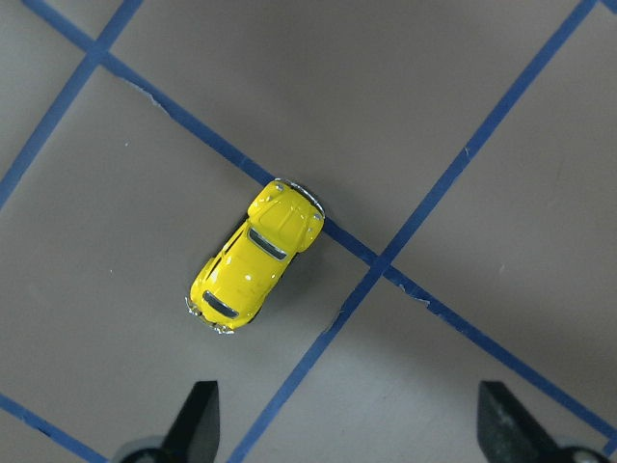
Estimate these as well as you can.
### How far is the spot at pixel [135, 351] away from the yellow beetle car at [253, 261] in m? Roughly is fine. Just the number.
0.12

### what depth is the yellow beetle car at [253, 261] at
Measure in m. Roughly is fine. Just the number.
0.28

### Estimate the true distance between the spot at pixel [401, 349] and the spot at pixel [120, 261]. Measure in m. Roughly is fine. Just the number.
0.21

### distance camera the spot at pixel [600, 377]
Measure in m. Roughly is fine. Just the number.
0.35

